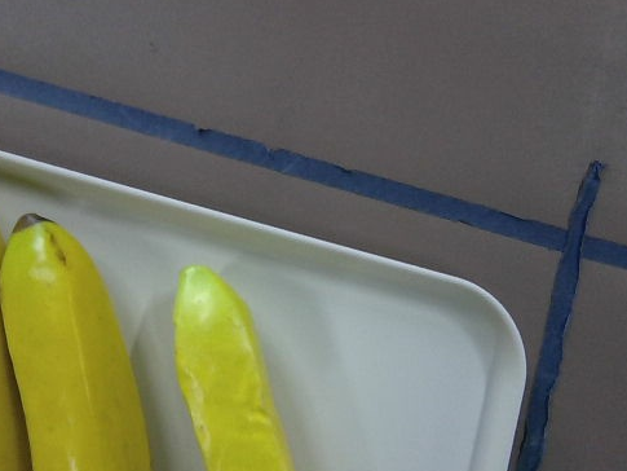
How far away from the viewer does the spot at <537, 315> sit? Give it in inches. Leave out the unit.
9.6
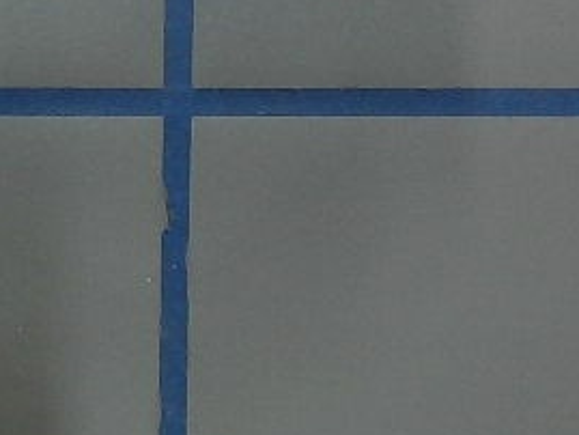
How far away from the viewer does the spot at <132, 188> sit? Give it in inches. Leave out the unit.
14.0
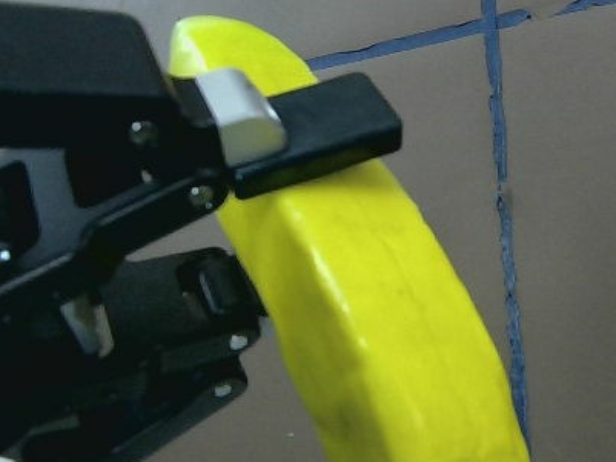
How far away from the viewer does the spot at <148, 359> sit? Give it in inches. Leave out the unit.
6.9
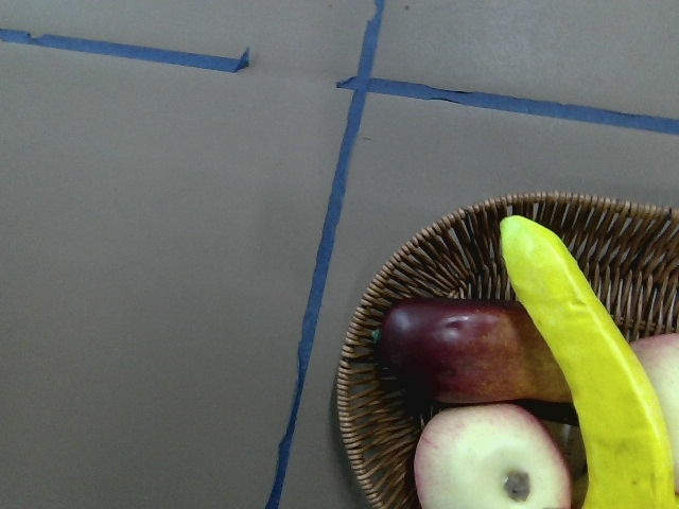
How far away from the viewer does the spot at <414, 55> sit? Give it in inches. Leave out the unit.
13.3
